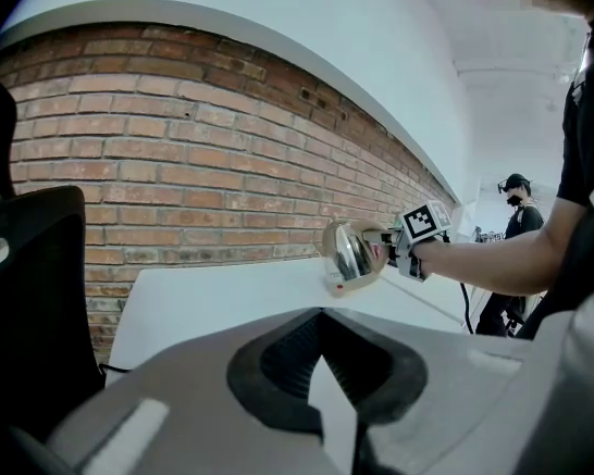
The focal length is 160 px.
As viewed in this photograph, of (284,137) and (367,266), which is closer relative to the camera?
(367,266)

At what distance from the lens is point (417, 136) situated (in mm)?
663

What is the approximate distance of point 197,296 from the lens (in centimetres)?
38.4

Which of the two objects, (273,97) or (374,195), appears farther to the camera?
(374,195)

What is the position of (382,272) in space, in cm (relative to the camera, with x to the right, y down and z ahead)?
(37.5, 16.1, 66.4)

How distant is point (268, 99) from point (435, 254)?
2.055ft

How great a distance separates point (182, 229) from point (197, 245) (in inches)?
2.58

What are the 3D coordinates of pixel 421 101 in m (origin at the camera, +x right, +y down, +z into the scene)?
(0.700, -0.791, 0.600)

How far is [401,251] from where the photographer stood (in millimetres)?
298

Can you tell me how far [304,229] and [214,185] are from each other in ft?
1.199

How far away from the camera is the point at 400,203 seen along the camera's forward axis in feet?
3.347

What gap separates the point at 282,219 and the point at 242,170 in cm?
22.0

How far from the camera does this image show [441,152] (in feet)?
2.979

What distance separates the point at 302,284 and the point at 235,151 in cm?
45.9

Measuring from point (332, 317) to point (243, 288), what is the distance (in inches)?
16.00

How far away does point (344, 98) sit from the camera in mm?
535

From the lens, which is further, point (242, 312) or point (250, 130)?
point (250, 130)

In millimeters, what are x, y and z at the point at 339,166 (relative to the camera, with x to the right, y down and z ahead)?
(181, -306, 650)

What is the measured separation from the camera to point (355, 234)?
422mm

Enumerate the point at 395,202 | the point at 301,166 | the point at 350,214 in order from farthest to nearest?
the point at 395,202
the point at 350,214
the point at 301,166

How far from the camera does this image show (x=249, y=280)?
0.493m

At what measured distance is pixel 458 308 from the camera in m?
0.414

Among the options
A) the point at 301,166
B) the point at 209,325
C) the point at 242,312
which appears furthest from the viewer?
the point at 301,166
